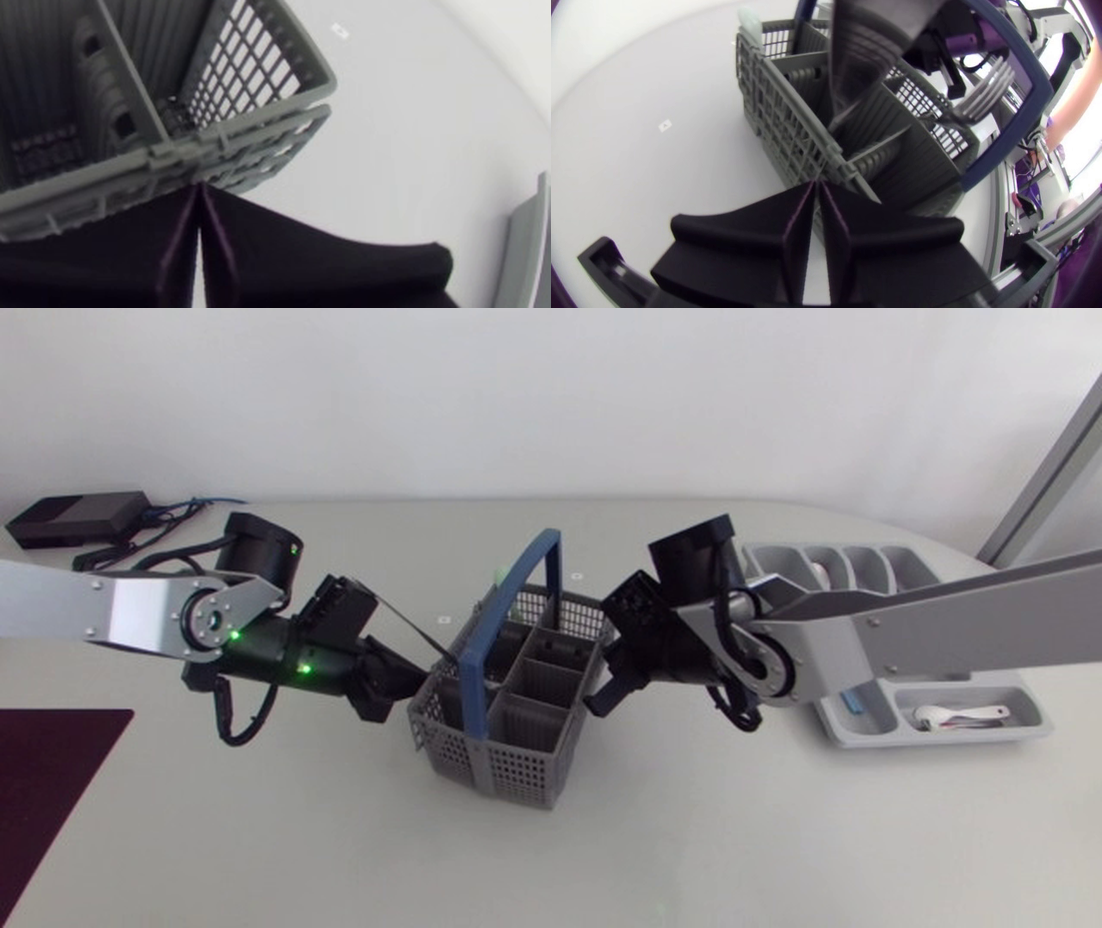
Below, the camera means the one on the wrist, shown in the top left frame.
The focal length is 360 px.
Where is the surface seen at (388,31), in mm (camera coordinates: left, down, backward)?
(-135, -135, -383)

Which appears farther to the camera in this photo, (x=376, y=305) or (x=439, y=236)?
(x=439, y=236)

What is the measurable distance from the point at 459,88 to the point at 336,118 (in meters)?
0.222

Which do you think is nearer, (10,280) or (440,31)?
(10,280)

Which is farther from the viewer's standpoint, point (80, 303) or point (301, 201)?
point (301, 201)

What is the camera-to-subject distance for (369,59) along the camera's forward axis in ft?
1.110

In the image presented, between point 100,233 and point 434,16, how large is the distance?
0.532 metres

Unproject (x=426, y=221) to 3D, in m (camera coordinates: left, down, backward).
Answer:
(-0.125, 0.058, -0.275)

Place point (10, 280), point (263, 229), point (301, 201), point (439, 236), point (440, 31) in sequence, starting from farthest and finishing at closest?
point (440, 31) → point (439, 236) → point (301, 201) → point (263, 229) → point (10, 280)

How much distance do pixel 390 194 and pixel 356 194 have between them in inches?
1.33

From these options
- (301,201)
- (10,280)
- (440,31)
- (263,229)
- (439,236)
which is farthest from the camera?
(440,31)

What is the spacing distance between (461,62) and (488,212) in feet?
0.711

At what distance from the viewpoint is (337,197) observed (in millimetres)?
248

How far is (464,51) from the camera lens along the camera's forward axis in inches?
18.04

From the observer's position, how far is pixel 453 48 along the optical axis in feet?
1.459

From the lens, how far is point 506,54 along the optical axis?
499 millimetres

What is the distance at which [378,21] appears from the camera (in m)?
0.383

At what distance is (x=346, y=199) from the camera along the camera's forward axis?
0.819 ft

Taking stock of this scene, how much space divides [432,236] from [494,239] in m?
0.101

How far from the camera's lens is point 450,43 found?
44.6cm

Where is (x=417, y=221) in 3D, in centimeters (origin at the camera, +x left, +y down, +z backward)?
(-11.4, 5.7, -27.0)

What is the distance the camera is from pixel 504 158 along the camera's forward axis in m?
0.379

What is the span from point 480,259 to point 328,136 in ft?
0.632
